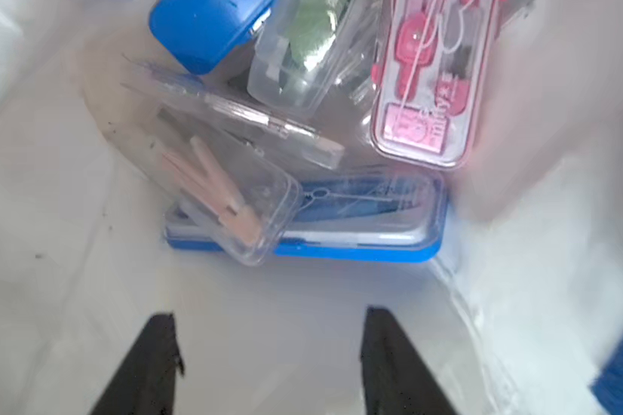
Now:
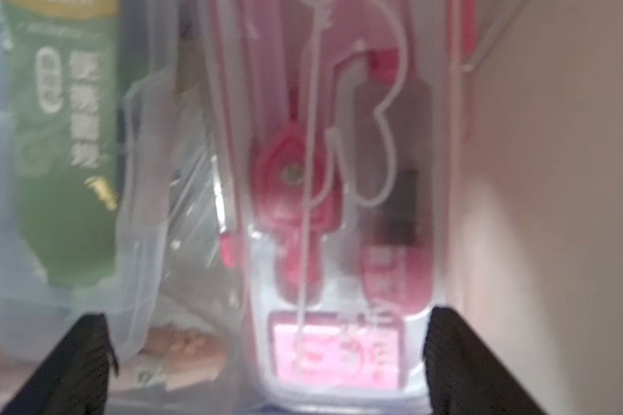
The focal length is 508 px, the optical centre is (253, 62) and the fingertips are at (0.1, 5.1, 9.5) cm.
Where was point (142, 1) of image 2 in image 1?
out of view
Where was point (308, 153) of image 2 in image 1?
[425, 25]
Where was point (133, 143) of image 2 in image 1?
[353, 3]
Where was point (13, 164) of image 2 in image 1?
out of view
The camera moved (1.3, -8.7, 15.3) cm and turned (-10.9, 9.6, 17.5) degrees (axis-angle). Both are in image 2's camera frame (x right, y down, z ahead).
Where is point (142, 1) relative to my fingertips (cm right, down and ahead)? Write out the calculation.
In image 1: out of view, so can't triangulate
Estimated depth ≈ 10.8 cm
Right of the camera = (x − centre x) × depth / focal length = (142 − 253) × 10.8 / 508 = -2.4 cm
Down from the camera = (y − centre y) × depth / focal length = (1 − 62) × 10.8 / 508 = -1.3 cm
Offset = (right, down, depth) − fingertips = (-2.4, -1.3, 10.8) − (0.1, 5.1, 9.5) = (-2.5, -6.4, 1.3) cm
Between the fingers? no
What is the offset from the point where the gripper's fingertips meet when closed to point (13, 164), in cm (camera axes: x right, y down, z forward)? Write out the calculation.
In image 1: out of view, so can't triangulate
Estimated depth ≈ 11.5 cm
Right of the camera ≈ -5.5 cm
Down from the camera ≈ 2.1 cm
Offset = (right, down, depth) − fingertips = (-5.5, 2.1, 11.5) − (0.1, 5.1, 9.5) = (-5.6, -3.0, 2.0) cm
Between the fingers? no
